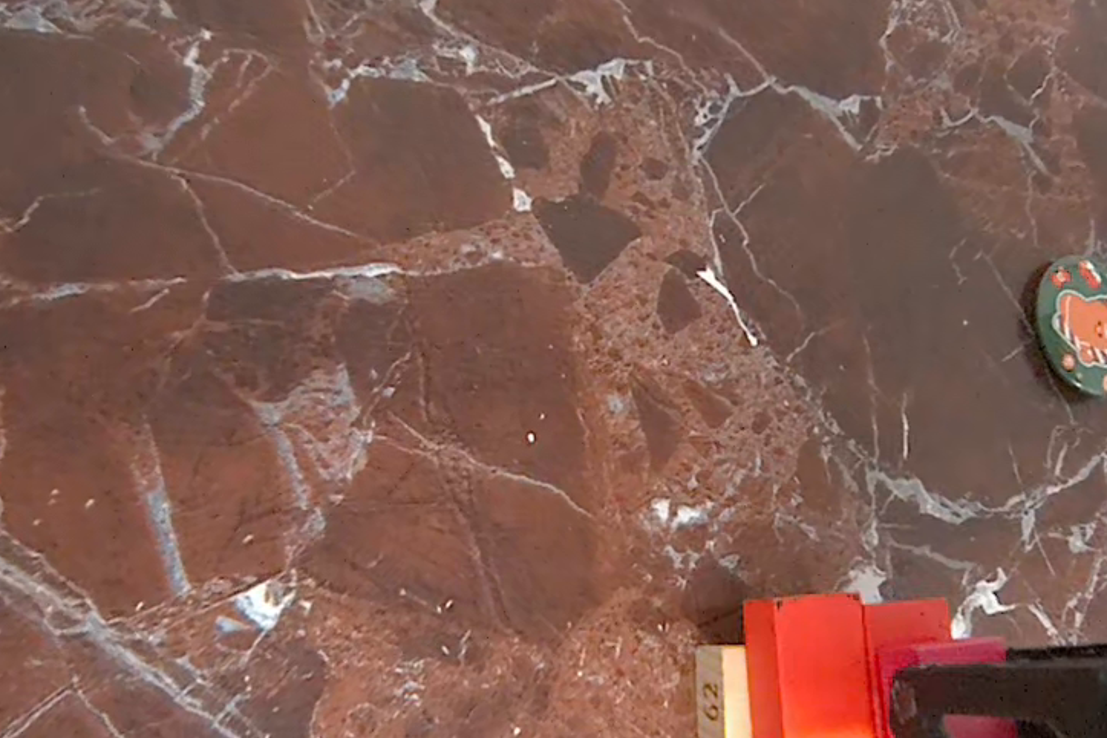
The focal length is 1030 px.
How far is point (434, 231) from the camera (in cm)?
27.3
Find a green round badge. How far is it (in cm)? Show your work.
Location: (1086, 325)
Opposite edges: (1079, 256), (1094, 396)
Size in pixels = √((1094 − 1079)² + (396 − 256)²) = 141 px
Actual size ≈ 4.8 cm
Depth = focal length × actual size / size in pixels = 1030 × 4.8 / 141 = 35.1 cm
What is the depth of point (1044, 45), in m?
0.397
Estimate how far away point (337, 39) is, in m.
0.272
